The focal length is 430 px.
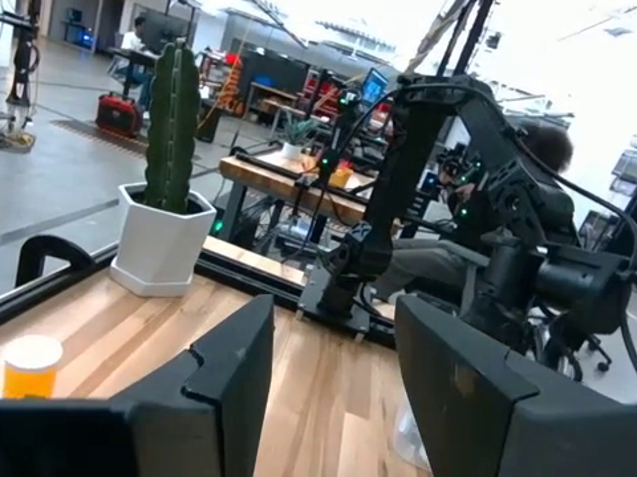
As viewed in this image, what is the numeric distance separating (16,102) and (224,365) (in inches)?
189.98

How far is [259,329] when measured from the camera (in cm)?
8.2

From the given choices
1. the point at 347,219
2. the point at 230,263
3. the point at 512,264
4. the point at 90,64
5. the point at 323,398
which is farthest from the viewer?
the point at 90,64

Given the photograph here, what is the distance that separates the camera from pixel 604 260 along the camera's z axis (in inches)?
17.08

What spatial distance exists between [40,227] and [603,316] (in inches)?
114.64

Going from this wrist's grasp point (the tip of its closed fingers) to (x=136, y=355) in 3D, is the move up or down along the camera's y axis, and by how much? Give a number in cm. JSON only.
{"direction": "down", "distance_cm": 12.3}

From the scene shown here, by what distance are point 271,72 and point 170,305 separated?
4.690 meters

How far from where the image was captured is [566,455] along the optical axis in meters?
0.051

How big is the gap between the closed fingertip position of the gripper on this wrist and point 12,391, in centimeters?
39.6

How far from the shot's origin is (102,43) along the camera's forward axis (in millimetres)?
5255

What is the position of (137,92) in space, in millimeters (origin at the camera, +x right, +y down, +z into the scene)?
(-2259, -1825, 5251)

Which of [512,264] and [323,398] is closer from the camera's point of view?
[512,264]

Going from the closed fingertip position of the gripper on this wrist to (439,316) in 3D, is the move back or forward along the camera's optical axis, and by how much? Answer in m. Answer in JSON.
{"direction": "back", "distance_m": 0.017}

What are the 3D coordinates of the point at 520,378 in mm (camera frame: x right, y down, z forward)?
(31, 21, 66)

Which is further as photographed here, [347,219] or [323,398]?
[347,219]

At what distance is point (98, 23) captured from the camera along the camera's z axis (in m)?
5.102

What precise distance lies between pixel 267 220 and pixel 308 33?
9.153ft

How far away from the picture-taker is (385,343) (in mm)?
742

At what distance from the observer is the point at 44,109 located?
5.092 metres

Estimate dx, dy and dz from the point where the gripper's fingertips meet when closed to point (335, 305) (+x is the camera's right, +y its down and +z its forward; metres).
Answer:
(0.022, 0.095, 0.630)

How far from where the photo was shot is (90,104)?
5315 mm

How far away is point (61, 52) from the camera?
5413mm

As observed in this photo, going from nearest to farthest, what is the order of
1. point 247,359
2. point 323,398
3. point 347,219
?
point 247,359 → point 323,398 → point 347,219

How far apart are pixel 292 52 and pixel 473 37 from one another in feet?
12.058

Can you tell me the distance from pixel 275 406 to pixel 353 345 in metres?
0.226

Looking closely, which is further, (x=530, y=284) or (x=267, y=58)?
(x=267, y=58)

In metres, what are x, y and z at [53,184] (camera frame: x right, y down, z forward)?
(-2.053, -0.417, 3.233)
